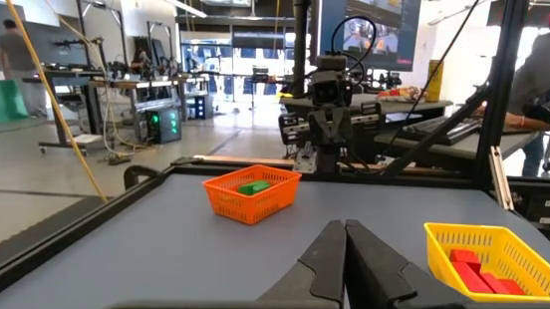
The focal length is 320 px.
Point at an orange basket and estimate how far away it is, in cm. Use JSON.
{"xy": [246, 208], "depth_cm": 51.6}
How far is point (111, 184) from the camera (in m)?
3.079
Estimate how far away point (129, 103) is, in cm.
446.5
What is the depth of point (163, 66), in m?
4.257
